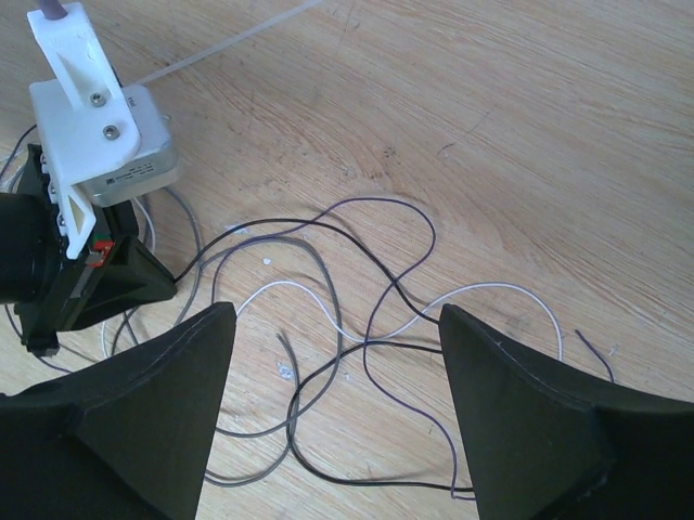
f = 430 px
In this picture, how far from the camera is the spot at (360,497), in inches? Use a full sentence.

The camera is separated from the spot at (360,497) by 12.4 in.

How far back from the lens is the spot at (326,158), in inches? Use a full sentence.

The camera sees the spot at (326,158) at a depth of 12.8 in.

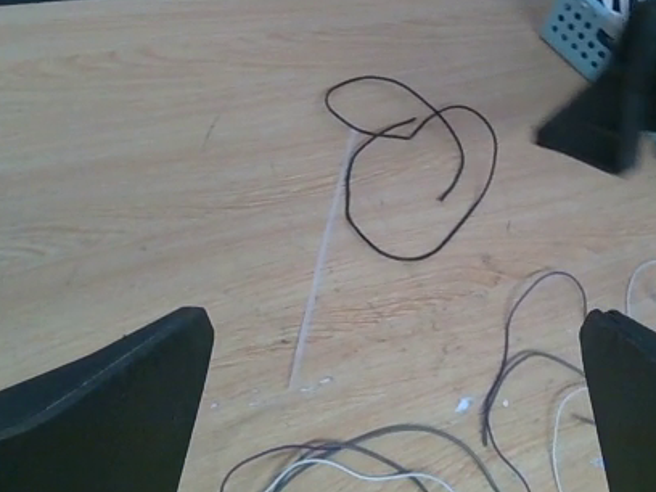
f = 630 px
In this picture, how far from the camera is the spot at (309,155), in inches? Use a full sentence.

The camera is separated from the spot at (309,155) by 21.7 in.

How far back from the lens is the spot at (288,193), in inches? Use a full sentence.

The camera sees the spot at (288,193) at a depth of 20.8 in.

